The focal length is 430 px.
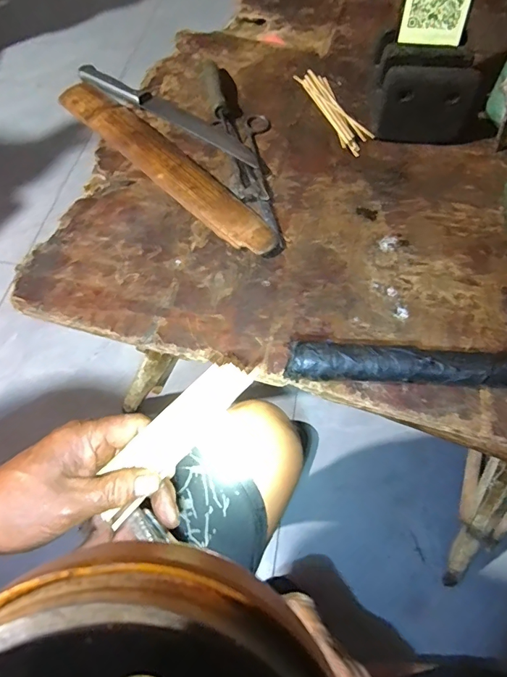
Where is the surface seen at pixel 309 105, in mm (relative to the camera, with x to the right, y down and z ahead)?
(74, -306, 571)

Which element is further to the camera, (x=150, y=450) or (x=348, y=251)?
(x=348, y=251)

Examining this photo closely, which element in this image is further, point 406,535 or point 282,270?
point 406,535

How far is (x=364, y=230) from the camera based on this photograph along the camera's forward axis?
1.540 feet

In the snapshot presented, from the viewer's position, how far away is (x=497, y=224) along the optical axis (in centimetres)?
47.4

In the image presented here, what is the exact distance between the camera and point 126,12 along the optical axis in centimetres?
177.0

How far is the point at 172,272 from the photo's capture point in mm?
437

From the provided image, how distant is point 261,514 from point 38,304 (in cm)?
30.0

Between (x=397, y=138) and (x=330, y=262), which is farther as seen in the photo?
(x=397, y=138)

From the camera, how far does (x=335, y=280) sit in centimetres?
44.0

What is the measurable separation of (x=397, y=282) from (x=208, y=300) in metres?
0.192

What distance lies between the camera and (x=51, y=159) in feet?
4.612

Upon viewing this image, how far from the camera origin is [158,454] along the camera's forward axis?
0.327 meters

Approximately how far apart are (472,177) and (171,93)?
1.292 feet

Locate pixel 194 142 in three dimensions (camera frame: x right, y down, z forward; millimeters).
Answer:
(-72, -238, 529)

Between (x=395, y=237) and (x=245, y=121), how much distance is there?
243mm

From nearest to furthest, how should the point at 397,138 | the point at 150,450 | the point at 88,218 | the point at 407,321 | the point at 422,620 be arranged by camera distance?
the point at 150,450 → the point at 407,321 → the point at 88,218 → the point at 397,138 → the point at 422,620

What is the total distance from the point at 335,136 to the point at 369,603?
2.732ft

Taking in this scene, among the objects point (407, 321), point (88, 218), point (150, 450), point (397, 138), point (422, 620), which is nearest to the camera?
point (150, 450)

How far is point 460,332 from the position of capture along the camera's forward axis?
0.412 m

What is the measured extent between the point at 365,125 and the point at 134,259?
338 millimetres

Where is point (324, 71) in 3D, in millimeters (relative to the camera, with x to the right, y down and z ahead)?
(98, -372, 606)

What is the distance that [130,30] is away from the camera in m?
1.782
